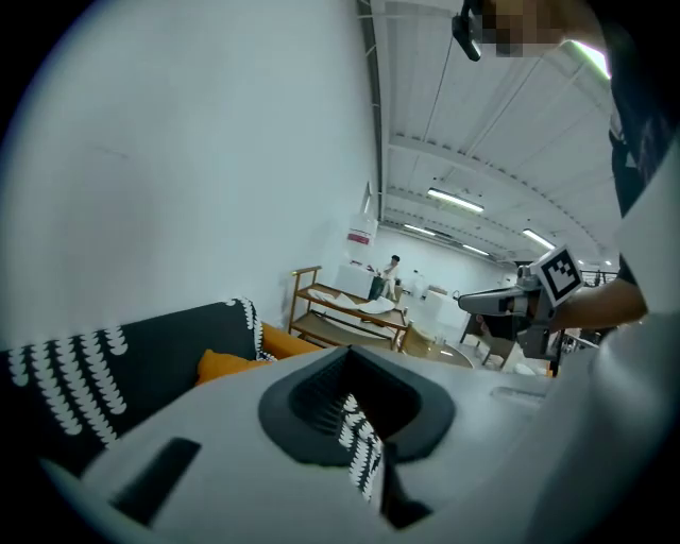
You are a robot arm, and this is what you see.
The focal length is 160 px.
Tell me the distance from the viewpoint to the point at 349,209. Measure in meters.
about 1.794 meters
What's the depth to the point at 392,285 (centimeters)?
about 357.6 centimeters
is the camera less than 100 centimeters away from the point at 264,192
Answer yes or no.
yes
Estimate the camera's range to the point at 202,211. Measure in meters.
about 0.348 meters
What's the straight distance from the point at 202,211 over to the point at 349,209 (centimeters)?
about 160.5 centimeters
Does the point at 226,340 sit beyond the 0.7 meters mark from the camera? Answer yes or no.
no
